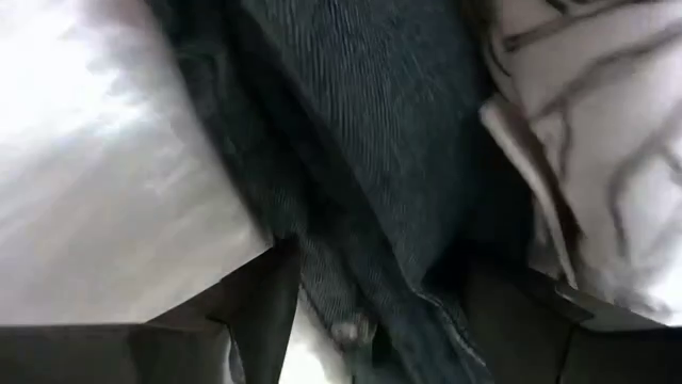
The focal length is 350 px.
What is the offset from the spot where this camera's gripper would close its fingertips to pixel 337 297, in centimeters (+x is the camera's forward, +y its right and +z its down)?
(1.4, -1.3, 1.7)

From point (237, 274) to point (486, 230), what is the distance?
0.07 metres

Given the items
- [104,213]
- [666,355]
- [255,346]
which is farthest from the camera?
[104,213]

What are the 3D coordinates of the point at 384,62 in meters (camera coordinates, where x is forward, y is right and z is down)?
(0.088, 0.010, -0.034)

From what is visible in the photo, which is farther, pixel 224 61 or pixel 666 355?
pixel 224 61

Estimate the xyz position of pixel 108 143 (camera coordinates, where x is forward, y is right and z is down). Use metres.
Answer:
(0.097, -0.067, -0.015)

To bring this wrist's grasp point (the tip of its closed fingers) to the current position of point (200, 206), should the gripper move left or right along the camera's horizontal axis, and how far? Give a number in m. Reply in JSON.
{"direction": "left", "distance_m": 0.058}

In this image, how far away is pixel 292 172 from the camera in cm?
11.4

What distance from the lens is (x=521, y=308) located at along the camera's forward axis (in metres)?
0.07

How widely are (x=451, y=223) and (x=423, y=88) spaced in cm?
4.0

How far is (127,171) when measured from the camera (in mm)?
100

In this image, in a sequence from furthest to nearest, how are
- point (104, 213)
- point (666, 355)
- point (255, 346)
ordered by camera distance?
point (104, 213) → point (255, 346) → point (666, 355)

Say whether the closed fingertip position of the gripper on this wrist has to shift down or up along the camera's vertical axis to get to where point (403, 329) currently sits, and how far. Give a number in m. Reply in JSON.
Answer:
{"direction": "down", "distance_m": 0.026}

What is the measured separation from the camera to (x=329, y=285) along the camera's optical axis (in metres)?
0.12

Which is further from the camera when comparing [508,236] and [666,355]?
[508,236]

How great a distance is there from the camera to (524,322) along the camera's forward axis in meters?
0.07

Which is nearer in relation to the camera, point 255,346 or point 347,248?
point 255,346

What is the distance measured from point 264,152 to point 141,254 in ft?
0.16

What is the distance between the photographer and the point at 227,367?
58 millimetres

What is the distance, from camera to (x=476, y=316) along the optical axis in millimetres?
90

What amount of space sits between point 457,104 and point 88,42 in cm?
10.2

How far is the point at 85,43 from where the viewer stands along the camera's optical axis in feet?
0.30

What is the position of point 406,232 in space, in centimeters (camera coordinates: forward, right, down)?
(10.0, 1.8, 1.0)

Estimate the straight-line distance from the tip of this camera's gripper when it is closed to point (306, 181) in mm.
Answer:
33

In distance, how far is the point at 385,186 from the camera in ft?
0.31

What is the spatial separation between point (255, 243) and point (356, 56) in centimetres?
7.4

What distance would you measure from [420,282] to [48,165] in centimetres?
10.8
